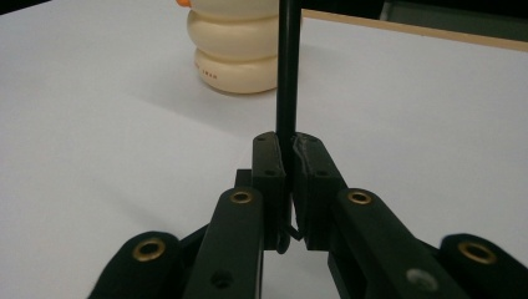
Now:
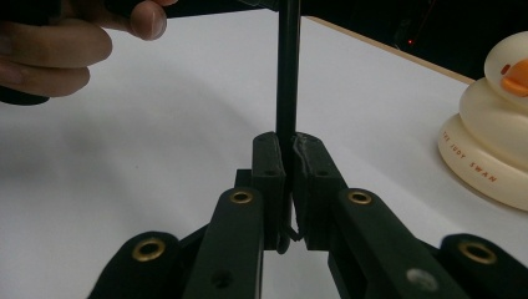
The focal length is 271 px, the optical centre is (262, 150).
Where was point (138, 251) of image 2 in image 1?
on the gripper
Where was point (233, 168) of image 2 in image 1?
[2, 138]
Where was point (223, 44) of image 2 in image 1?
[25, 35]
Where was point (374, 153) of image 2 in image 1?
[147, 89]
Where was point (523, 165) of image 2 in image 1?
[221, 58]
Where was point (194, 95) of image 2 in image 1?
out of view
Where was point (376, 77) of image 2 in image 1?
[179, 27]
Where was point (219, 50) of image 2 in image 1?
[19, 42]
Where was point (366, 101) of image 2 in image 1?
[160, 49]
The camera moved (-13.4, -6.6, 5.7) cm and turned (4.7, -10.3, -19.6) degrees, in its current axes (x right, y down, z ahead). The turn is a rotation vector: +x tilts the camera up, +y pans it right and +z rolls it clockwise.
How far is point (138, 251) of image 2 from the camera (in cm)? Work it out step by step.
Match in image 1: it moves with the camera, so can't triangulate
Depth by eye ≈ 5.7 cm
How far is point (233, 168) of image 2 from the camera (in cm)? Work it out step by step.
Match in image 1: (2, 138)
Lens distortion: small
Without the rotation = (2, 138) rotated by (-4.7, 10.3, 19.6) degrees = (96, 93)
Disparity in x = 96 − 233 = -137 px
Pixels from centre = 96 − 262 = -166 px
Depth = (focal length × move right − pixels from centre × move ahead) ÷ disparity = (271 × (-13.4) − (-166) × 5.7) ÷ (-137) = (-3631.4 − (-946.2)) ÷ (-137) = -2685.2 ÷ (-137) = 19.6 cm
